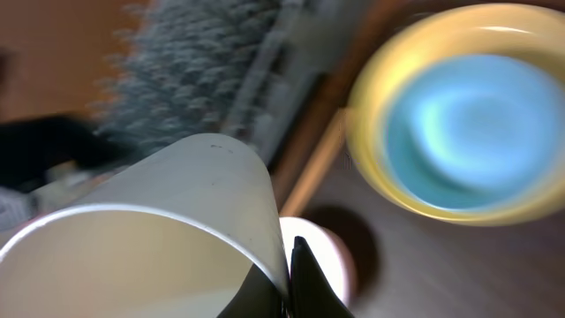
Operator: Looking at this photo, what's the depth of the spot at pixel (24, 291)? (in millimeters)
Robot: 87 millimeters.
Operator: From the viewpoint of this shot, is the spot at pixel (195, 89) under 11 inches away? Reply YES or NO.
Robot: NO.
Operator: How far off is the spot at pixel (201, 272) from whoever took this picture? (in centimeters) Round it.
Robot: Somewhere near 13 centimeters.
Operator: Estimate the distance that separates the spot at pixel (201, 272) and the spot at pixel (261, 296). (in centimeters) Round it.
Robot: It's about 8 centimeters.
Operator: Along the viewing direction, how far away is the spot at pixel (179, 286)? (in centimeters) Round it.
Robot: Estimated at 12 centimeters.
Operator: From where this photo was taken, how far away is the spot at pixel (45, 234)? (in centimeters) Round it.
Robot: The depth is 9 centimeters.
